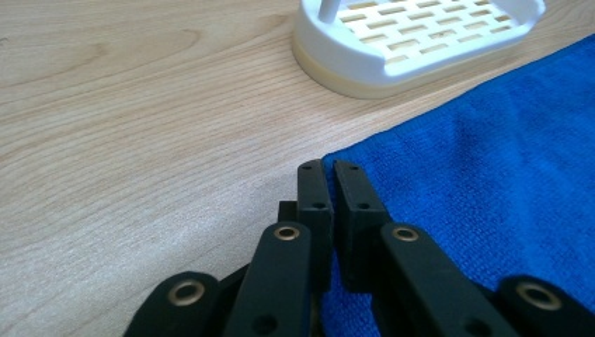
Compare pixel x=197, y=259 with the rack at x=413, y=42: which one is closer to the camera? Answer: Going with pixel x=197, y=259.
Estimate depth: pixel x=73, y=40. Answer: Close to 13.1 centimetres.
Estimate depth: the cloth at x=491, y=174. Answer: About 12.3 centimetres from the camera.
Find the real distance, not the image one, between the rack at x=413, y=42 and the cloth at x=491, y=174. Answer: Estimated: 8.1 centimetres.
what is distance of pixel x=125, y=273 to the camera Answer: Somewhere near 9.0 centimetres.
Check: pixel x=25, y=246 nearer than 20 centimetres to camera? (Y/N) Answer: Y
Let me know the depth of pixel x=393, y=170. Answer: 11.3 centimetres or so.
camera to pixel x=90, y=159 distance pls Answer: About 10.6 centimetres.
